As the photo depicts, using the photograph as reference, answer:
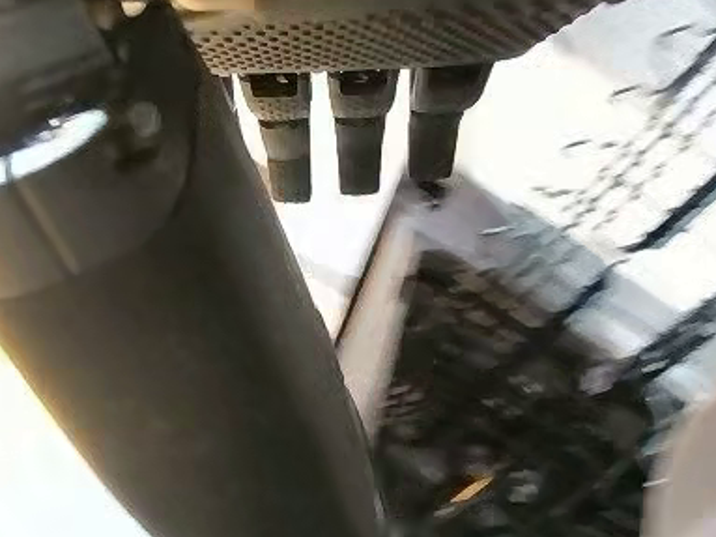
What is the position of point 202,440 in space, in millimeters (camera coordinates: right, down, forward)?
(-17, 19, 61)

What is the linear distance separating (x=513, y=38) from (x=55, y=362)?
0.064 metres

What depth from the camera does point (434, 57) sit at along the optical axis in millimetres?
81

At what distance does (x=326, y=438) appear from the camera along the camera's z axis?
0.071m

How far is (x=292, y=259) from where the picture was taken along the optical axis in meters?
0.065

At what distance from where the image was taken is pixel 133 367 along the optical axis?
0.054m

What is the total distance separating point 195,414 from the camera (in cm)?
5.9

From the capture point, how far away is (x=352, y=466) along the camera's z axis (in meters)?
0.077

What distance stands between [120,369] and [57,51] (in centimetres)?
2.9

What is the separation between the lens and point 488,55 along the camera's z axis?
81 mm

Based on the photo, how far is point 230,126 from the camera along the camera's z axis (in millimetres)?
55

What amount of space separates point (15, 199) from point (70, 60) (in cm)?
1.2

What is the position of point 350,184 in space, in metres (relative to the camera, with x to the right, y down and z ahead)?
(-0.003, -0.027, 0.184)

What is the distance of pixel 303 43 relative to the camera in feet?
0.251

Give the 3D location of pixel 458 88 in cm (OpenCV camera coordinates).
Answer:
(2.3, -4.1, 13.3)

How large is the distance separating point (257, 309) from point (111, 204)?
0.018m
